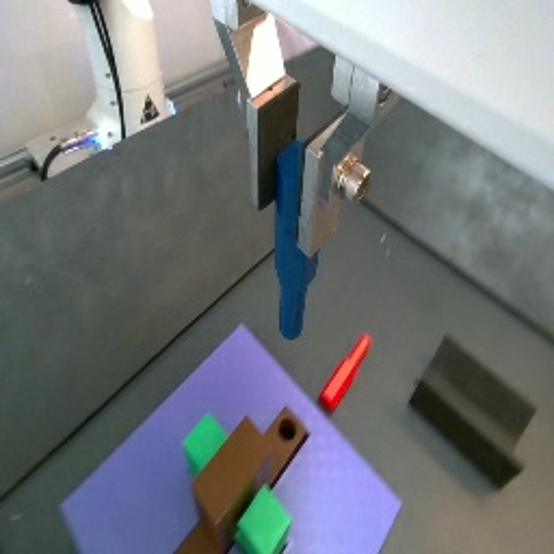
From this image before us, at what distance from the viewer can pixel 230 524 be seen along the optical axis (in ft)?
0.882

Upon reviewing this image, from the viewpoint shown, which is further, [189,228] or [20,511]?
[189,228]

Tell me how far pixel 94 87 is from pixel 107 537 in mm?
824

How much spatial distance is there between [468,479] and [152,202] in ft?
1.553

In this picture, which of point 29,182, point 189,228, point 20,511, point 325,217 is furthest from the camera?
point 29,182

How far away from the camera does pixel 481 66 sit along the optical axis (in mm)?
61

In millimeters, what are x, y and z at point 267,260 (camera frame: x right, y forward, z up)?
(-5, 568, 23)

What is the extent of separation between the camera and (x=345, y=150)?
107mm

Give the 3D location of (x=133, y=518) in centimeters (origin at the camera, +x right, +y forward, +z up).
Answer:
(-12.6, 30.9, -16.5)

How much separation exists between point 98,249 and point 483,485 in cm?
50.9

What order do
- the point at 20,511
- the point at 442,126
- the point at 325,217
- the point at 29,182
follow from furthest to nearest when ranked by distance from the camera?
1. the point at 29,182
2. the point at 442,126
3. the point at 20,511
4. the point at 325,217

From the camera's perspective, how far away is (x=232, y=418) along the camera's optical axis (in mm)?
365

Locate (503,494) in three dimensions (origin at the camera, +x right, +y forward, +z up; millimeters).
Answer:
(271, 390, -188)

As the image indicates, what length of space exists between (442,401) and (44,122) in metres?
0.931

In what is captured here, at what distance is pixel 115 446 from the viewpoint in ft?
1.294

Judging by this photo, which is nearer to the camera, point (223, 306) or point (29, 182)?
point (223, 306)

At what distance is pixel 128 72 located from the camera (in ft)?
1.754

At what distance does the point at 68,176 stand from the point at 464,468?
1.777 ft

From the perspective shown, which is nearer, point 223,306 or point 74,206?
point 74,206

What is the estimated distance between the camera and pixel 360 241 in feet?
1.995

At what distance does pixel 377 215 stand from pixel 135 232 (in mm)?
437

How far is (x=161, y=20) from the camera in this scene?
905 mm

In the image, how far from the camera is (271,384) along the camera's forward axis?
388mm
